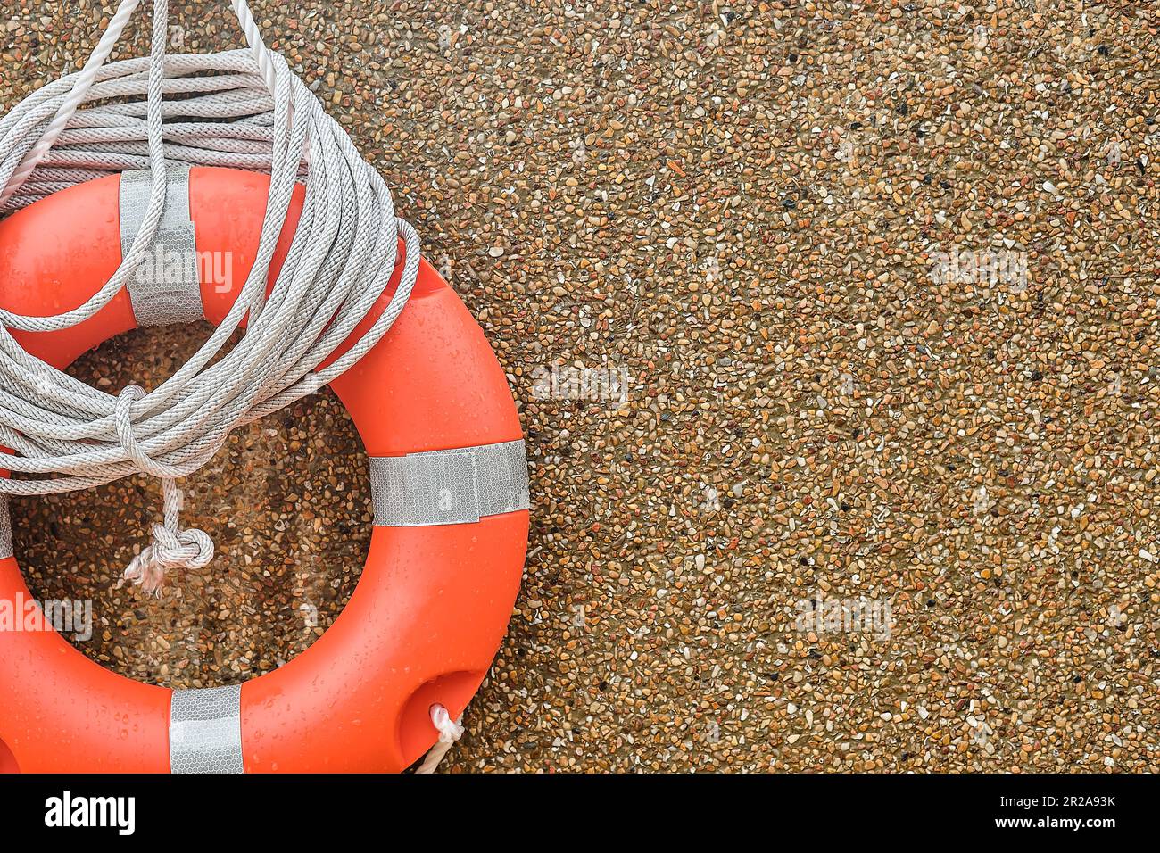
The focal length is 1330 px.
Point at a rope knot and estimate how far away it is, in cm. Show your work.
Location: (169, 547)
Endpoints: (147, 592), (181, 492)
Apparent span = sqrt((181 - 147)**2 + (592 - 492)**2) = 106 px
True span ~ 11.5 cm
Depth = focal length * true span / apparent span = 1330 * 11.5 / 106 = 144.3 cm
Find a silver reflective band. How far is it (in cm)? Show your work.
Location: (167, 251)
Endpoints: (151, 172), (170, 321)
Apparent span = sqrt((170 - 151)**2 + (321 - 172)**2) = 150 px
True span ~ 16.0 cm
Depth = focal length * true span / apparent span = 1330 * 16.0 / 150 = 141.9 cm
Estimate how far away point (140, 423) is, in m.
1.384
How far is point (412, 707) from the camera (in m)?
1.485
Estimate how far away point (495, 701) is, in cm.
158.7
